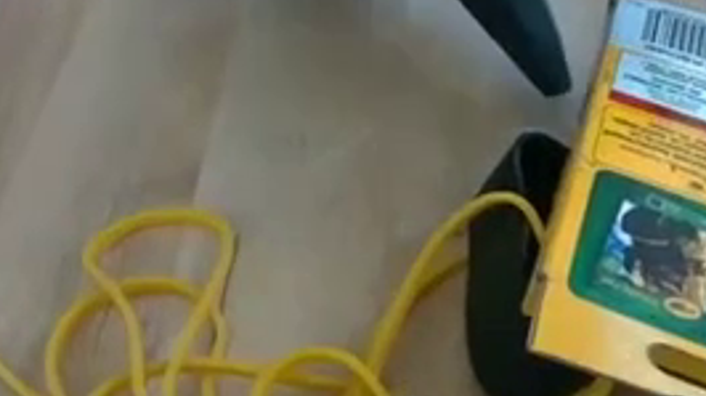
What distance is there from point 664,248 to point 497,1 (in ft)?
0.25

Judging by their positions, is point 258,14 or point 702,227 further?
point 258,14

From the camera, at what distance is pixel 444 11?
0.810ft

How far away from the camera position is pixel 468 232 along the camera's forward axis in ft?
0.57

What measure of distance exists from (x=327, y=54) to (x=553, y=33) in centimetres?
6.3

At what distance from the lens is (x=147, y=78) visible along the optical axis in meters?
0.24

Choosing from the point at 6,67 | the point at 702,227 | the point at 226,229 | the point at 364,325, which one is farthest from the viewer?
the point at 6,67

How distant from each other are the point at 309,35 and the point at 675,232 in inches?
5.04

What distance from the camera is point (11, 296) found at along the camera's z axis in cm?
19.1

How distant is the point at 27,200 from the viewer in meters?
0.21

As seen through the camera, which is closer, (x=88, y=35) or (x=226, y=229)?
(x=226, y=229)

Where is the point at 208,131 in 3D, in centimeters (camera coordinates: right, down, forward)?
(-3.4, -1.5, 22.2)

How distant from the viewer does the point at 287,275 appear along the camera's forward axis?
186 millimetres

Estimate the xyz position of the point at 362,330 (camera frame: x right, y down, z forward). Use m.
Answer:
(0.002, 0.027, 0.174)

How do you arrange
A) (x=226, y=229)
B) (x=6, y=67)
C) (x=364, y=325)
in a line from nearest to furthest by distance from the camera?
(x=364, y=325) < (x=226, y=229) < (x=6, y=67)

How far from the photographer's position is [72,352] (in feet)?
0.58

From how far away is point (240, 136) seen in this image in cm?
21.9

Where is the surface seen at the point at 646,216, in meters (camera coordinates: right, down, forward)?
(0.052, 0.003, 0.151)

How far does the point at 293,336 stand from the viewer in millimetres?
175

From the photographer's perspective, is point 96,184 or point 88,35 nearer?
point 96,184

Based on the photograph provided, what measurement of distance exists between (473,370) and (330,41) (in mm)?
114

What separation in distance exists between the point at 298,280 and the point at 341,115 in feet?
0.17

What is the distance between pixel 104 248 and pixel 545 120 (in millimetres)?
105
